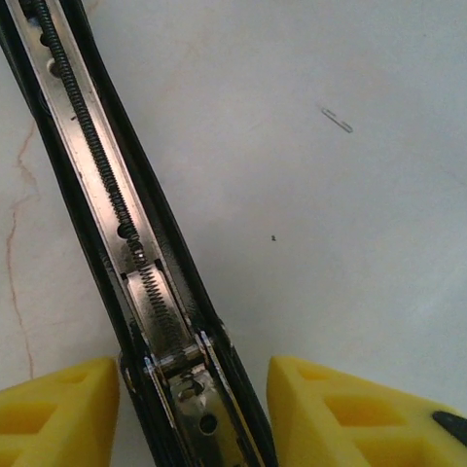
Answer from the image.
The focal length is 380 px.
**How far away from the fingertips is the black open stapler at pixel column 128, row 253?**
3.4 cm

